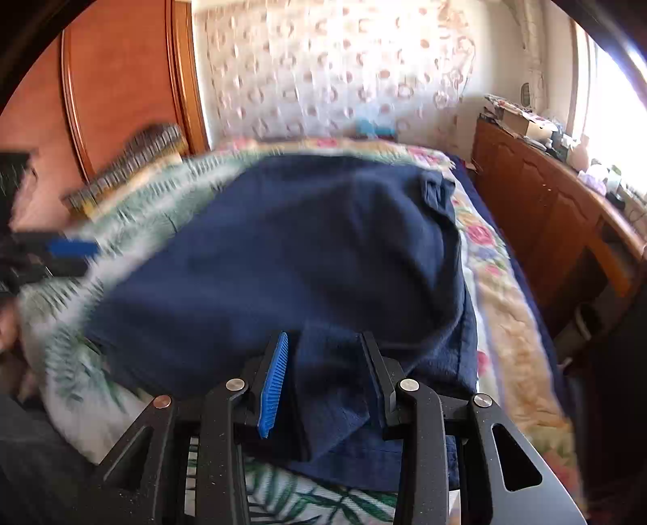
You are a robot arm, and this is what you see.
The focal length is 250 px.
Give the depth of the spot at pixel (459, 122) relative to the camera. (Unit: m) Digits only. 1.540
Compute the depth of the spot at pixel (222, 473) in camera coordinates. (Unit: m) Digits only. 0.041
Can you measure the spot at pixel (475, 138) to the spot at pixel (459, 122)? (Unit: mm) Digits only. 188
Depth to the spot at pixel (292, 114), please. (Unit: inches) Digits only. 71.6
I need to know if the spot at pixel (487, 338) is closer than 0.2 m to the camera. no
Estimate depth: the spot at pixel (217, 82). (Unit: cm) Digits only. 164.0
